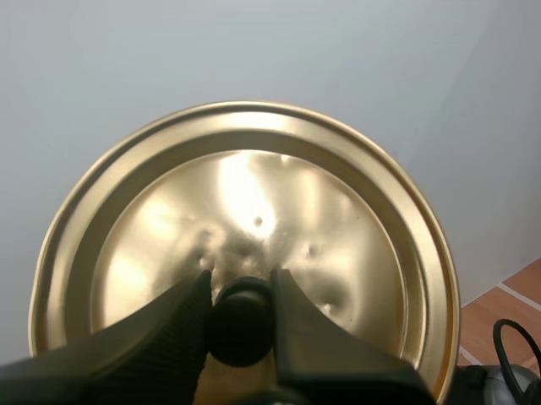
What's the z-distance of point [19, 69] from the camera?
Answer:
33.2 cm.
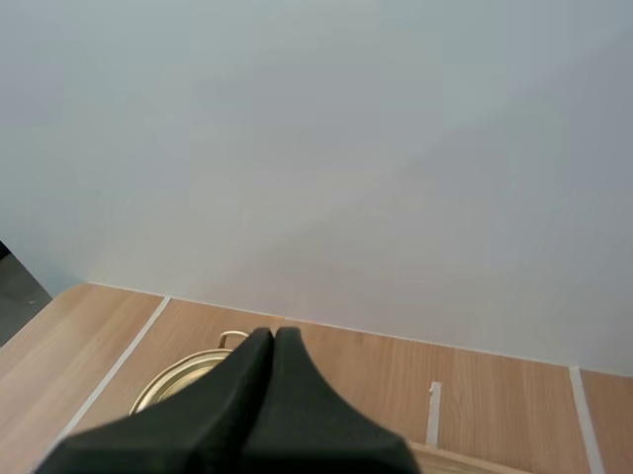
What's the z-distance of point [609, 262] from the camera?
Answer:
37.6 cm.
